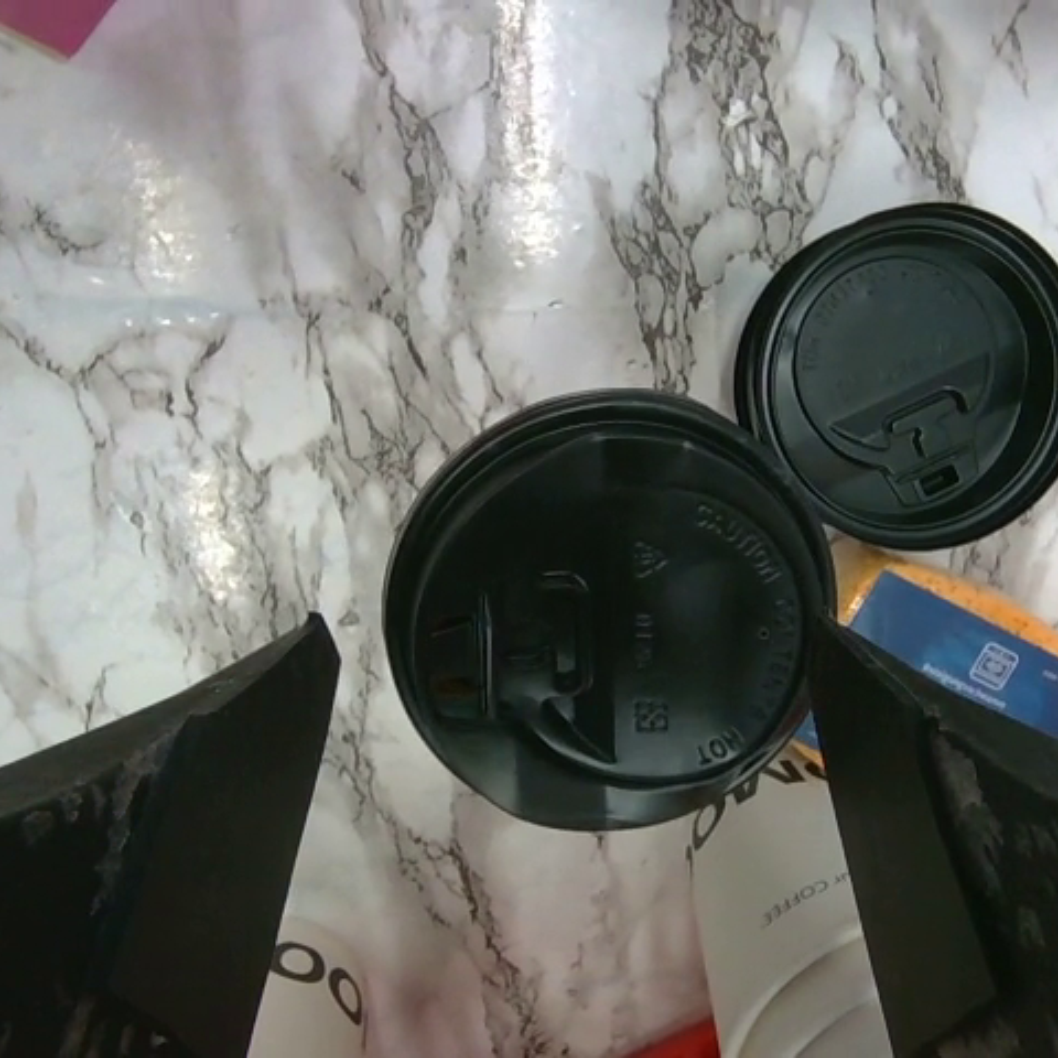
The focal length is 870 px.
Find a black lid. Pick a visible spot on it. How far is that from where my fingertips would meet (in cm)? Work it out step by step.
Where the fingertips would meet: at (567, 648), depth: about 14.9 cm
Black lid: at (913, 373), depth: about 24.5 cm
Ahead = object depth - fingertip depth = 24.5 - 14.9 = 9.6 cm
Right of the fingertips: about 9.4 cm
Down from the fingertips: about -6.5 cm
Total distance = sqrt(ahead^2 + right^2 + down^2) = sqrt(9.6^2 + 9.4^2 + (-6.5)^2) = 14.9 cm
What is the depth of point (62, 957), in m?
0.075
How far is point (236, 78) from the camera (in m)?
0.237
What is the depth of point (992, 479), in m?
0.251
